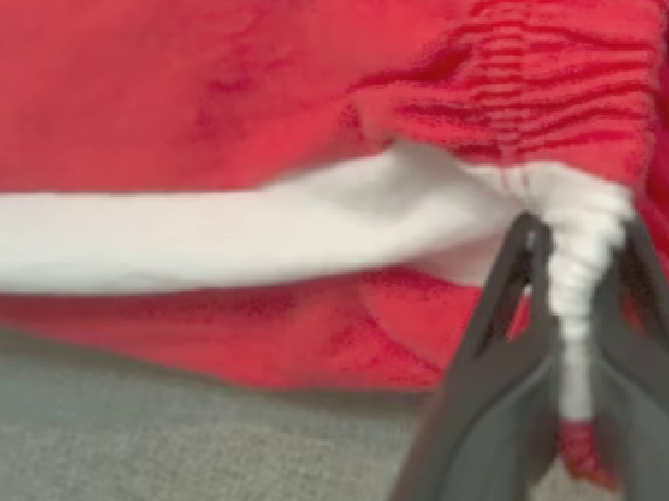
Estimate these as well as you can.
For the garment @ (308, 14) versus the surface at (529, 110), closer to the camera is the surface at (529, 110).
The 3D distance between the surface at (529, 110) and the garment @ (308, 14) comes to 4.6 cm.
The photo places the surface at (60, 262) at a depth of 15.7 cm.
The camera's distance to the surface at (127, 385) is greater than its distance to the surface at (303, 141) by 6.2 cm.
